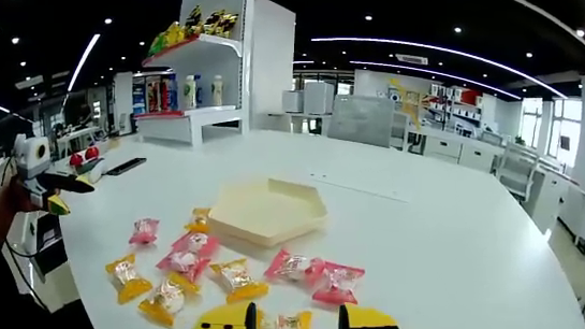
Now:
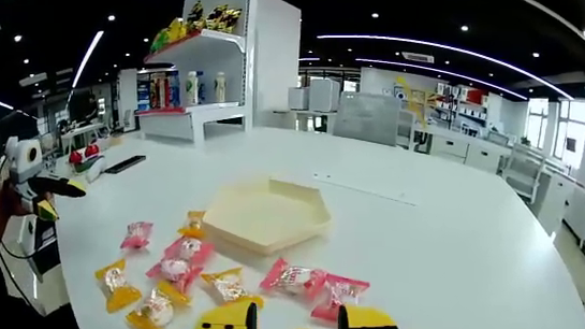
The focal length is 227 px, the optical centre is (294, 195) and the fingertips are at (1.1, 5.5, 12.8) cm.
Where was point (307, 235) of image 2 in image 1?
[306, 229]
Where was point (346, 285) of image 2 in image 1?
[343, 271]
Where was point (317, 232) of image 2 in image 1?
[315, 226]
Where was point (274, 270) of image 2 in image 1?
[276, 260]
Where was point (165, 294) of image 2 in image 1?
[176, 283]
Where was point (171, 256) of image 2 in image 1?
[179, 249]
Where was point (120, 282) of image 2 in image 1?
[131, 274]
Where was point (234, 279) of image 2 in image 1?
[241, 268]
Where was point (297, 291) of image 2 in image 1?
[299, 278]
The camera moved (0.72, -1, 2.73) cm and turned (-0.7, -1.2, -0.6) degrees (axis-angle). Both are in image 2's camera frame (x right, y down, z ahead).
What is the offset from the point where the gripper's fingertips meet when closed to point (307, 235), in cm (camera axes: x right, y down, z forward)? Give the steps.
Match in image 1: (306, 229)
Lens distortion: small
With the camera's turn undone = (306, 229) rotated by (0.7, 1.2, 0.6) degrees = (310, 226)
Shift in y = 226 − 235 = -9 px, too small to triangulate
Estimated depth ≈ 32.8 cm
Right of the camera = (x − centre x) × depth ÷ focal length = (307 − 294) × 32.8 ÷ 227 = 1.9 cm
Down from the camera = (y − centre y) × depth ÷ focal length = (235 − 195) × 32.8 ÷ 227 = 5.8 cm
From the fingertips = (right, down, depth) − fingertips = (1.9, 5.8, 32.8) − (1.1, 5.5, 12.8) = (0.8, 0.3, 20.0) cm
Between the fingers? no
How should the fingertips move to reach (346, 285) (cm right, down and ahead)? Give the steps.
Match in image 1: (343, 271)
Lens distortion: too large to triangulate
Estimated depth ≈ 23.1 cm
Right of the camera ≈ 5.7 cm
Down from the camera ≈ 9.9 cm
From the fingertips = (right, down, depth) − fingertips = (5.7, 9.9, 23.1) − (1.1, 5.5, 12.8) = (4.6, 4.4, 10.3) cm
Between the fingers? no
